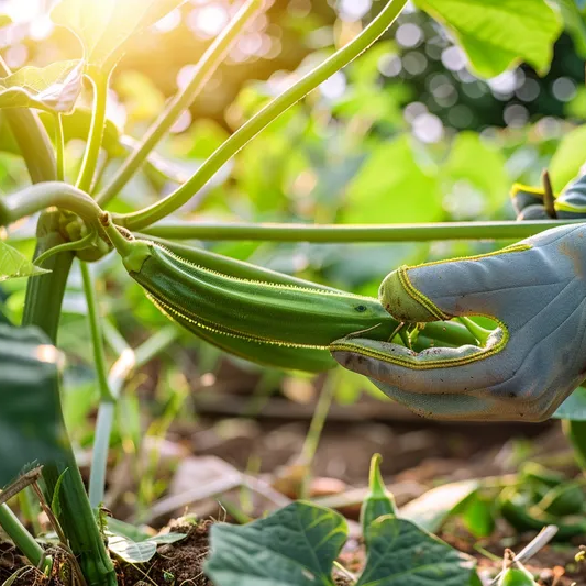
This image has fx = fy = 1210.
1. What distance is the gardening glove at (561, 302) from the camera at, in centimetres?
63.7 centimetres
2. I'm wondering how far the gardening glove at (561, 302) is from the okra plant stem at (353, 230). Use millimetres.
139 millimetres
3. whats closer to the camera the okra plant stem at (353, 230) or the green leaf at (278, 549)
the green leaf
